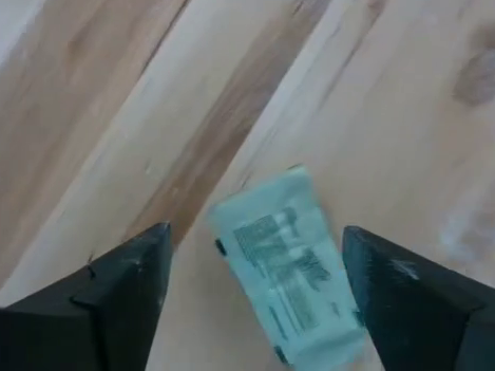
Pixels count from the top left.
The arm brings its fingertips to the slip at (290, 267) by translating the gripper 0.4 in to the right, 0.5 in down and 0.3 in forward.
